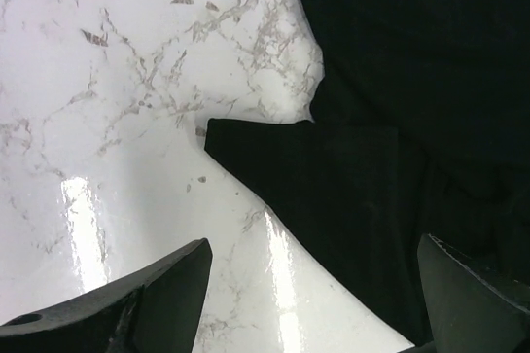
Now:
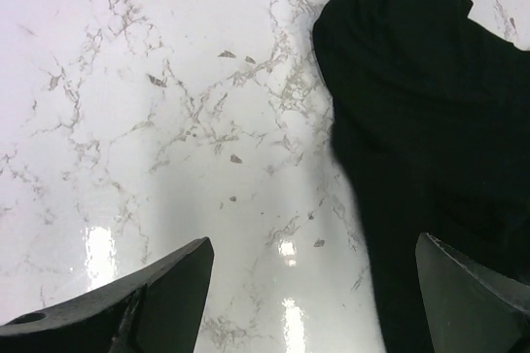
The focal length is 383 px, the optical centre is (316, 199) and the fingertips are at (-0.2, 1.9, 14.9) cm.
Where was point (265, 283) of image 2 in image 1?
[245, 270]
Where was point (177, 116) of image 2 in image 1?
[125, 82]
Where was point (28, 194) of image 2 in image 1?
out of view
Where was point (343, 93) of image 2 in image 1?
[334, 46]
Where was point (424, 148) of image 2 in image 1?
[421, 107]
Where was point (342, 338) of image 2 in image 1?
[331, 320]
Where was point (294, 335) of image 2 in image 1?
[278, 322]
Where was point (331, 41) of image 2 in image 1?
out of view
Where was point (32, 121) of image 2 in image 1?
out of view
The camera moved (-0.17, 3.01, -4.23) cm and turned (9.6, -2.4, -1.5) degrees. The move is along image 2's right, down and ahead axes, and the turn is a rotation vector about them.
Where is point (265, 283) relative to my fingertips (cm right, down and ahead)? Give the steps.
In image 1: (245, 270)
Lens distortion: small
Corrected for the turn = (245, 270) rotated by (-9.6, 2.4, 1.5) degrees = (256, 337)
Disparity in y = 337 - 283 = 54 px
Pixels from centre = 337 - 199 = 138 px
Depth = (focal length · move down - pixels from centre · move ahead) / disparity = (383 · 3.01 - 138 · (-4.23)) / 54 = (1152.83 - (-583.74)) / 54 = 1736.57 / 54 = 32.2 cm
Right of the camera = (x - centre x) · depth / focal length = (265 - 316) · 32.2 / 383 = -4.3 cm
Down from the camera = (y - centre y) · depth / focal length = (283 - 199) · 32.2 / 383 = 7.1 cm
From the fingertips = (right, down, depth) - fingertips = (-4.3, 7.1, 32.2) - (-0.2, 1.9, 14.9) = (-4.1, 5.2, 17.3) cm
Between the fingers? no
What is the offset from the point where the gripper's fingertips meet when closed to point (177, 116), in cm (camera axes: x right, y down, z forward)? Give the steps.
In image 1: (125, 82)
Lens distortion: small
Corrected for the turn = (125, 82) rotated by (-9.6, 2.4, 1.5) degrees = (153, 146)
Disparity in y = 146 - 116 = 30 px
Pixels from centre = 146 - 199 = -53 px
Depth = (focal length · move down - pixels from centre · move ahead) / disparity = (383 · 3.01 - (-53) · (-4.23)) / 30 = (1152.83 - 224.19) / 30 = 928.64 / 30 = 31.0 cm
Right of the camera = (x - centre x) · depth / focal length = (177 - 316) · 31.0 / 383 = -11.3 cm
Down from the camera = (y - centre y) · depth / focal length = (116 - 199) · 31.0 / 383 = -6.7 cm
From the fingertips = (right, down, depth) - fingertips = (-11.3, -6.7, 31.0) - (-0.2, 1.9, 14.9) = (-11.1, -8.6, 16.1) cm
Between the fingers? no
